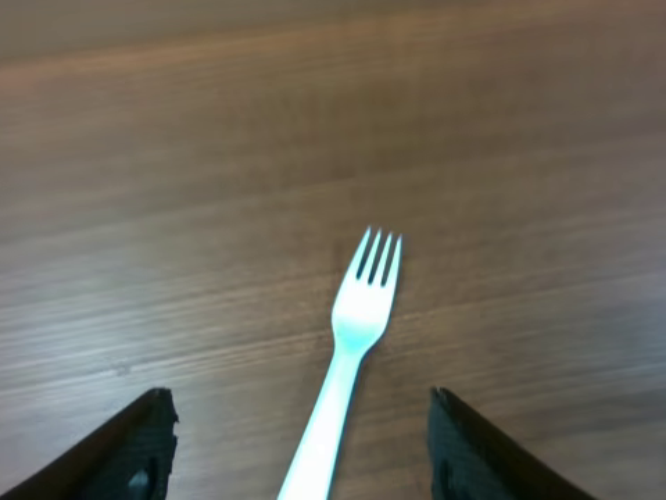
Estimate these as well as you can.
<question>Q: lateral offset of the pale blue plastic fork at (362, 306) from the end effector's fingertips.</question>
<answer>right 0.029 m</answer>
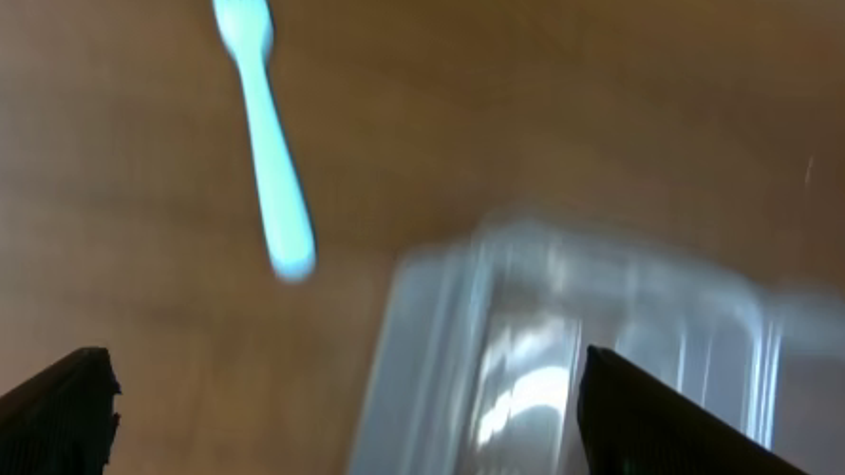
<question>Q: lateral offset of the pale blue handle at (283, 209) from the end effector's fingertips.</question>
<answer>left 0.031 m</answer>
